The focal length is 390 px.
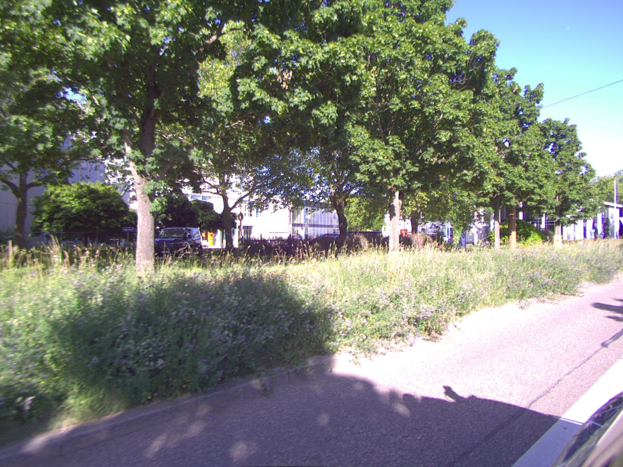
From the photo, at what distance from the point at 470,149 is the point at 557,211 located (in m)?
24.0

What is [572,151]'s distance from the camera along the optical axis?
1275 inches

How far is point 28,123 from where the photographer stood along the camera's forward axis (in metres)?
9.49

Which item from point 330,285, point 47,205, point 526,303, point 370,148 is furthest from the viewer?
point 47,205

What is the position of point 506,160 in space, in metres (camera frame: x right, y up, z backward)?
(11.84, 4.28, -24.23)

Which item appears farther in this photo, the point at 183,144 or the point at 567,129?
the point at 567,129

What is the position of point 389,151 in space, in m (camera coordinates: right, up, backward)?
(3.01, 3.07, -15.24)

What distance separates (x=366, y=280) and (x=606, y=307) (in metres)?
4.95

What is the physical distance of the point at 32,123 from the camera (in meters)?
9.51

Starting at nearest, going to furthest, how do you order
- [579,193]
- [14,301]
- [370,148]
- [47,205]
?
[14,301] < [370,148] < [47,205] < [579,193]

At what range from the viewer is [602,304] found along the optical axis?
8294mm

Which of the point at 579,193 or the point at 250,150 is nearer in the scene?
the point at 250,150

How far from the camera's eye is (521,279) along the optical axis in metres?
8.54

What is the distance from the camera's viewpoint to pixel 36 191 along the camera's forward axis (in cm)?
3398

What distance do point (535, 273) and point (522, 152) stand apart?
1792 cm

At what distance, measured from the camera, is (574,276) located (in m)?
9.81

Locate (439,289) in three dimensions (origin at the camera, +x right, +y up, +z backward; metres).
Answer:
(2.21, -0.94, -6.83)

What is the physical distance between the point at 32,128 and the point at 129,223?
2492 cm

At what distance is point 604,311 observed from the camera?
24.8ft

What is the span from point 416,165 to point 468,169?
2.16 meters

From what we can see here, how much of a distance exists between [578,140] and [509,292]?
34.3m

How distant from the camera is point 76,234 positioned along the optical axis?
91.2ft

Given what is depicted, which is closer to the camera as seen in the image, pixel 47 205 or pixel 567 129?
pixel 47 205
